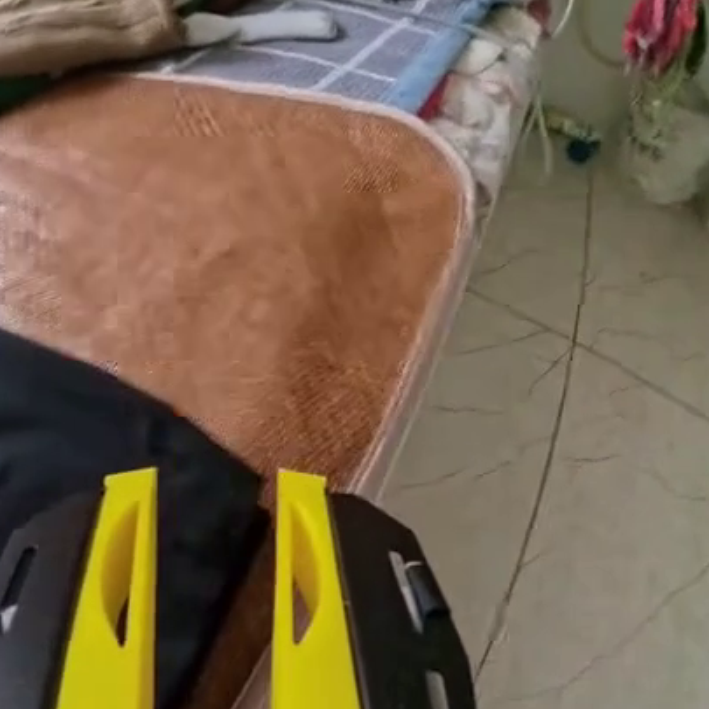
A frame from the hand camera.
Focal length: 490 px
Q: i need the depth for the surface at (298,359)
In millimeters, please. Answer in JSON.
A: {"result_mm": 265}
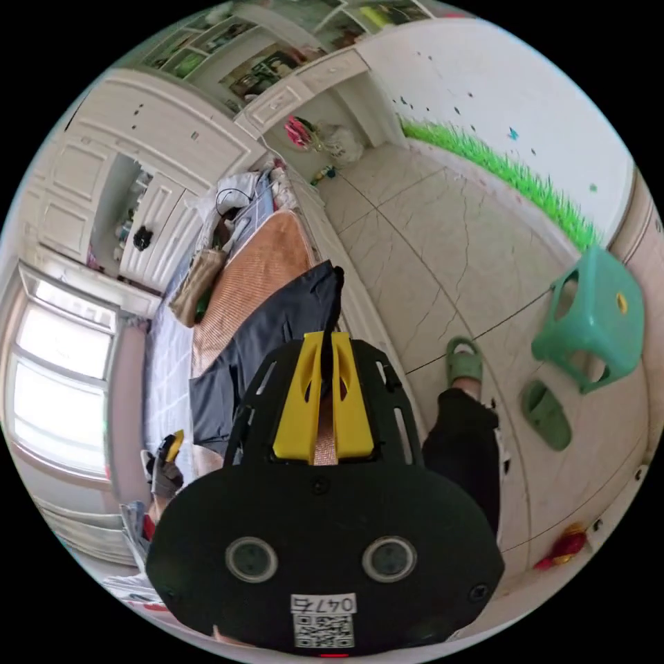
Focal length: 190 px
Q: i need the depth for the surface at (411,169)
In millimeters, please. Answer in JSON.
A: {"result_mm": 891}
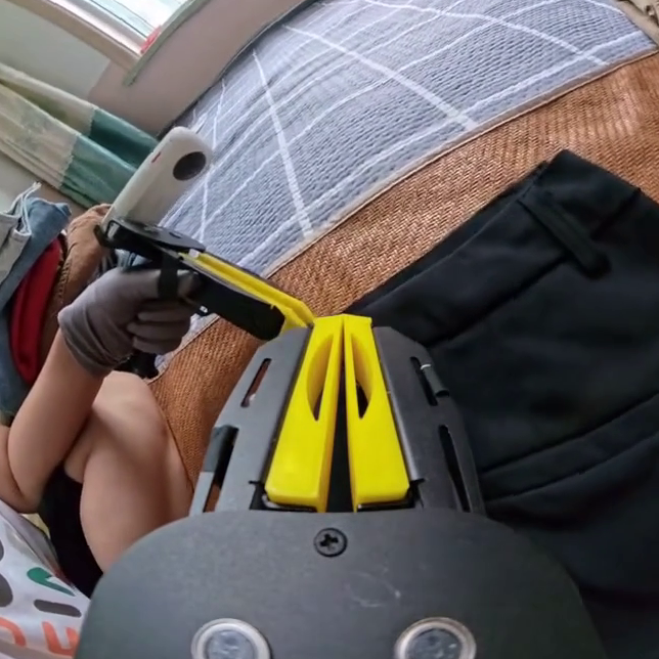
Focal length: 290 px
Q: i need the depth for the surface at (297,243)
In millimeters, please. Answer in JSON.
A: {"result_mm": 279}
